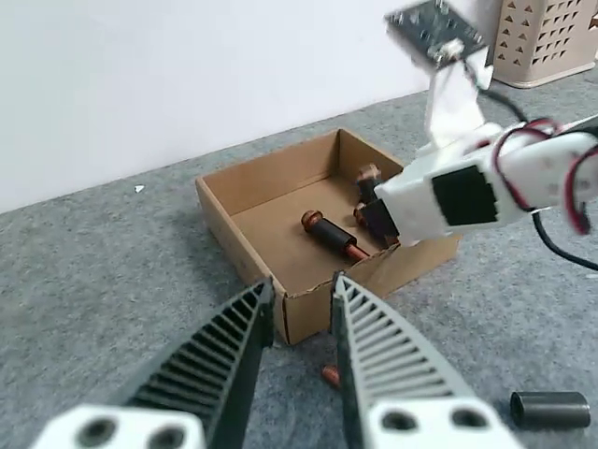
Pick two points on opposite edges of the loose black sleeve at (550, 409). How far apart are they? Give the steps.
Actual span ≈ 1.9 cm
Edges: (550, 392), (550, 428)
Span in pixels = 428 − 392 = 36 px
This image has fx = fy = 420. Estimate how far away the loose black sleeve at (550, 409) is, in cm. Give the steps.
Distance from the camera = focal length × actual span / span in pixels = 420 × 1.9 / 36 = 22.2 cm
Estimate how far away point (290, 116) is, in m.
0.520
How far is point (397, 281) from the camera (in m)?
0.306
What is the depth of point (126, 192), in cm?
44.3
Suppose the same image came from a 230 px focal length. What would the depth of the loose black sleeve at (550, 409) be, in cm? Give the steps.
Distance from the camera = focal length × actual span / span in pixels = 230 × 1.9 / 36 = 12.1 cm
